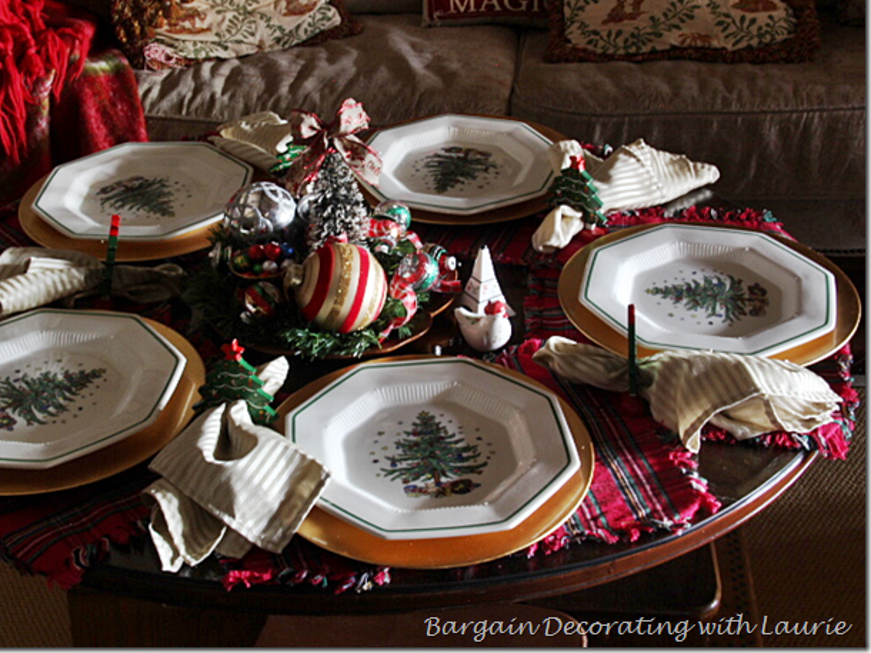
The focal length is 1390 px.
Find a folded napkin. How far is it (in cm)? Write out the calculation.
Position in the image: (704, 387)
Opposite edges: (533, 359), (833, 410)
Size in pixels = √((833 - 533)² + (410 - 359)²) = 304 px
True size ≈ 28.8 cm
Distance = focal length × true size / size in pixels = 1390 × 28.8 / 304 = 131.7 cm
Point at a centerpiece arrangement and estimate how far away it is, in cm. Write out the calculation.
Position in the image: (319, 255)
Opposite edges: (184, 297), (410, 223)
Size in pixels = √((410 - 184)² + (297 - 223)²) = 238 px
True size ≈ 25.3 cm
Distance = focal length × true size / size in pixels = 1390 × 25.3 / 238 = 147.8 cm
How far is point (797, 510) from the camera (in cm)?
202.4
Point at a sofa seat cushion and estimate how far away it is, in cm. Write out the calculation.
Position in the image: (337, 75)
Opposite edges: (143, 100), (514, 60)
Size in pixels = √((514 - 143)² + (100 - 60)²) = 373 px
True size ≈ 65.8 cm
Distance = focal length × true size / size in pixels = 1390 × 65.8 / 373 = 245.2 cm
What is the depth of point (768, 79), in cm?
231.9
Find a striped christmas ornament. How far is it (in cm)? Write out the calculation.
Position in the image: (341, 287)
Opposite edges: (294, 296), (384, 279)
Size in pixels = √((384 - 294)² + (296 - 279)²) = 92 px
True size ≈ 9.3 cm
Distance = focal length × true size / size in pixels = 1390 × 9.3 / 92 = 140.5 cm
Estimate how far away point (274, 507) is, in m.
1.213
